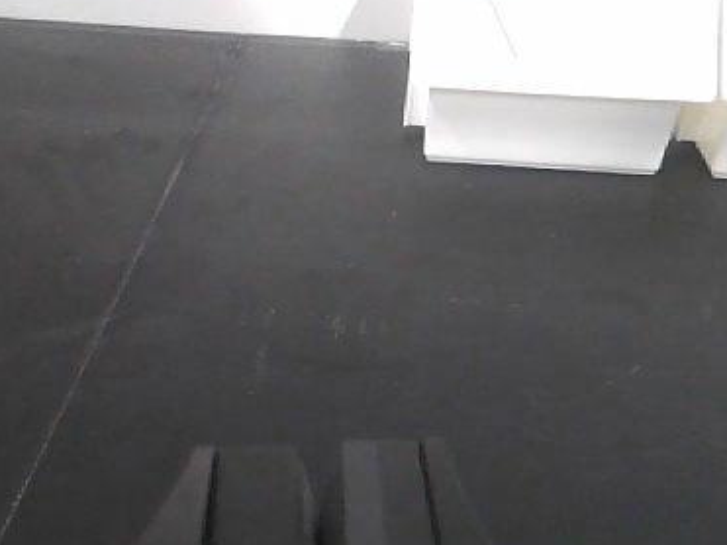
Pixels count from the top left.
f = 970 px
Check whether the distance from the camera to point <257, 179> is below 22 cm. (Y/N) N.
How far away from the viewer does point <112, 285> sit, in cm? 42.6
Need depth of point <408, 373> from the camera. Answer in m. 0.385
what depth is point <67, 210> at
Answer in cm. 48.2
